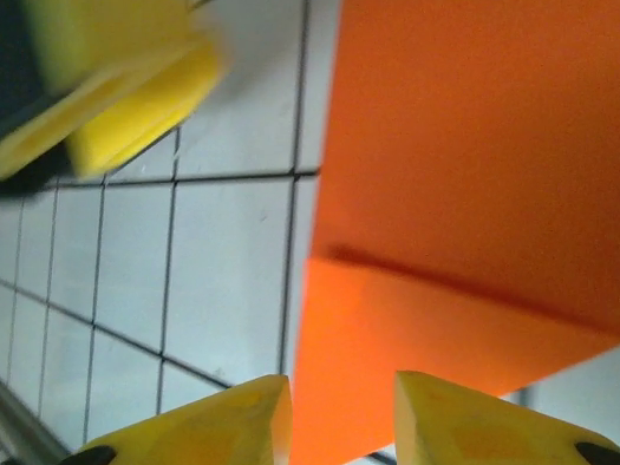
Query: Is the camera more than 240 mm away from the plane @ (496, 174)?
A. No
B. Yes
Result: A
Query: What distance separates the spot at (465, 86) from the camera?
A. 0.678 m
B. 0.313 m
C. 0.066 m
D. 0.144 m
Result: D
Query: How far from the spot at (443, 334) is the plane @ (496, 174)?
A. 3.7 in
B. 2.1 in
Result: B
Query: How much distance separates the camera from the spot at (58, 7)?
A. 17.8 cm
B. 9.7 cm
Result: B
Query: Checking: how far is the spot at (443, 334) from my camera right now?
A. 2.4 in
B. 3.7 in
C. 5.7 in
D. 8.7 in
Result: C
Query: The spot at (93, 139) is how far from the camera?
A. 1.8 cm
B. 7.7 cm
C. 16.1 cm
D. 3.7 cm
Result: C
